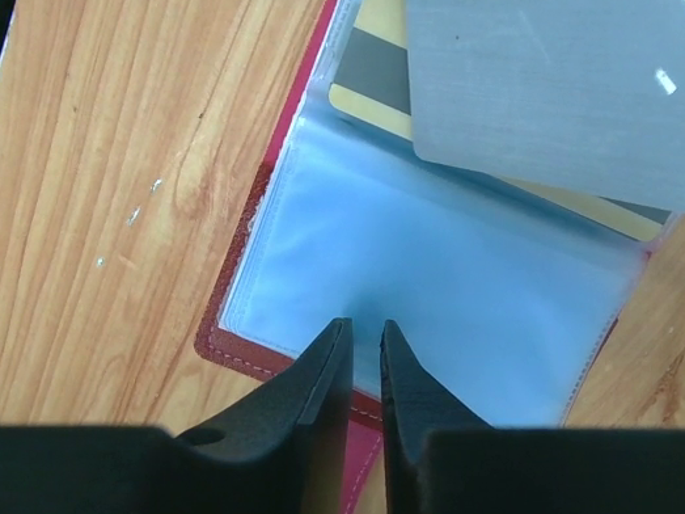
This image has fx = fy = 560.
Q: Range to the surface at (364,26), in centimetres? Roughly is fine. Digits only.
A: 12
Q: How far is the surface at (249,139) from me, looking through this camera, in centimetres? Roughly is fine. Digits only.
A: 15
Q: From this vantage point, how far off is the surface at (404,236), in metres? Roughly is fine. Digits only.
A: 0.15
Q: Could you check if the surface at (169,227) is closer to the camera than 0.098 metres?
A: No
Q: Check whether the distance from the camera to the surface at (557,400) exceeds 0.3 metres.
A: No
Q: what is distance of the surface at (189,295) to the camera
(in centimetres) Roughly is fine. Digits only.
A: 16
